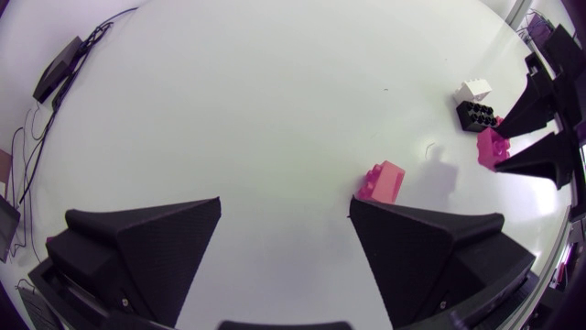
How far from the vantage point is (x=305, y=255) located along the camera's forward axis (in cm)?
14.8

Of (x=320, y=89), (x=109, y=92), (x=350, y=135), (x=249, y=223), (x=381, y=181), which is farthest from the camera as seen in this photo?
(x=109, y=92)

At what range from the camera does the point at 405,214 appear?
61 mm

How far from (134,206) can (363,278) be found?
22.8 cm

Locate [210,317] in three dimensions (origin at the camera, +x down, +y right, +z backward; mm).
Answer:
(147, -64, -129)

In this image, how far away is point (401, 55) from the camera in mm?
223

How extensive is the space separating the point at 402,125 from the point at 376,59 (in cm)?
9.3

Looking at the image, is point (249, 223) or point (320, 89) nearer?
point (249, 223)

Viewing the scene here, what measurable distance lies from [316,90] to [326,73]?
1.06 inches

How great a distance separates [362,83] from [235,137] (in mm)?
143

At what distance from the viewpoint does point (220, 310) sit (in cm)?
13.2

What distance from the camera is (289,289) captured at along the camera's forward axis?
138 mm

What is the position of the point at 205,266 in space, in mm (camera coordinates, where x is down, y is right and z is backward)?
(99, -66, -148)

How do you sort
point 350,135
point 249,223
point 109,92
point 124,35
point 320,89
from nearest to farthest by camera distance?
1. point 249,223
2. point 350,135
3. point 320,89
4. point 109,92
5. point 124,35

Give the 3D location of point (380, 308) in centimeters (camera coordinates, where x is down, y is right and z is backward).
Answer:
(13.5, 8.2, -12.3)

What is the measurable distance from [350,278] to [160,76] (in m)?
0.314

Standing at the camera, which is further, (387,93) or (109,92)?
(109,92)

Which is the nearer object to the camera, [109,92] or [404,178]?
[404,178]

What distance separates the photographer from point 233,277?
144mm

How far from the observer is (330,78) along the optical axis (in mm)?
210

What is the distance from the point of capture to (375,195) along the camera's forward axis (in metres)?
0.133

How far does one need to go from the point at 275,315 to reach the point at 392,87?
0.826ft

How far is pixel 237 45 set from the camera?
0.242 metres
